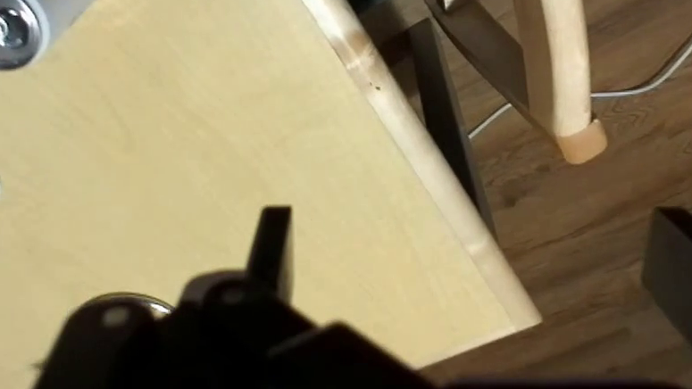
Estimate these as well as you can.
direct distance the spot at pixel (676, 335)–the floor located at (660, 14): 1.0 meters.
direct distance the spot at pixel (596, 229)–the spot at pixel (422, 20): 0.7 meters.
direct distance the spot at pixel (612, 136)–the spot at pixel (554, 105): 1.1 meters.
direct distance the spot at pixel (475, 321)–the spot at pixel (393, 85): 0.3 meters.
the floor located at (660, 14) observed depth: 1.3 meters.
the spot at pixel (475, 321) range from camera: 0.7 meters.
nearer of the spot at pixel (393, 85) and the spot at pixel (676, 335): The spot at pixel (393, 85).
